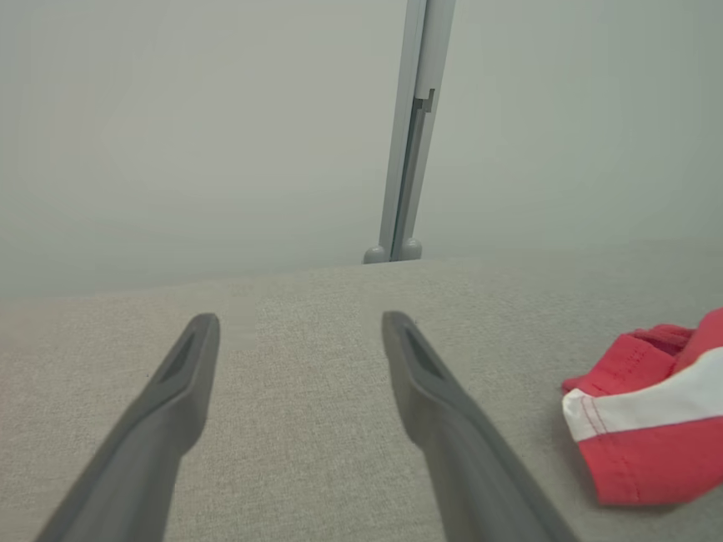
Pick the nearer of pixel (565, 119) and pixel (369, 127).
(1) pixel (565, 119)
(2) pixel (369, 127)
2
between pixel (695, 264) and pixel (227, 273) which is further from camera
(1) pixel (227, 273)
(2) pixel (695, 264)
1
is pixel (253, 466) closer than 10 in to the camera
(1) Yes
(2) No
1
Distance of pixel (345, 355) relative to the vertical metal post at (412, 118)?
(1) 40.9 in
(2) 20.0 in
2
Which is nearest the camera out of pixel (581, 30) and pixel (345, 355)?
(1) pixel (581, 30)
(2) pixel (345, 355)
2
